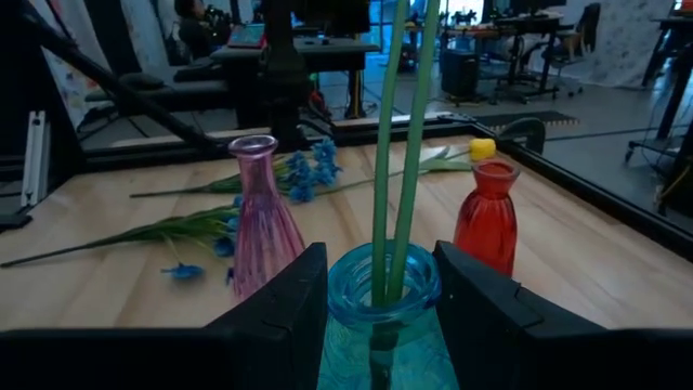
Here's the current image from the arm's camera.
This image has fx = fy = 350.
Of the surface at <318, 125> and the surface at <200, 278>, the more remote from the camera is the surface at <318, 125>.
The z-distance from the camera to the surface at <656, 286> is 30 centimeters.
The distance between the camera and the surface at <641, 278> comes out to 31 centimeters.
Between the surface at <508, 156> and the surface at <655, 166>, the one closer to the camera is the surface at <508, 156>.
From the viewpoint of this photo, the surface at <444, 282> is 9 centimeters away.
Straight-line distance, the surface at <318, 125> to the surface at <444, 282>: 59 centimeters.
